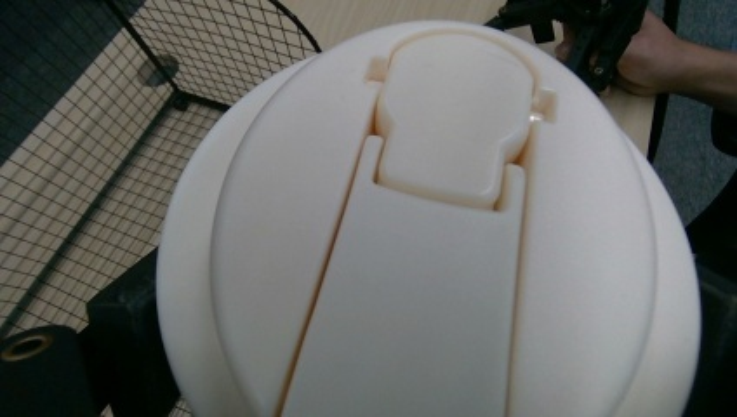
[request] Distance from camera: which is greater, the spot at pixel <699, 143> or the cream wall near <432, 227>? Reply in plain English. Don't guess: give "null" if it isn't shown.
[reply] null
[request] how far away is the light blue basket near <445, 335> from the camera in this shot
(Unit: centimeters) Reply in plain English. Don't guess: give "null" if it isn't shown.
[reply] null
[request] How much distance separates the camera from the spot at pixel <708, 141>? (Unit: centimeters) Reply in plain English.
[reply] It's about 105.5cm away.
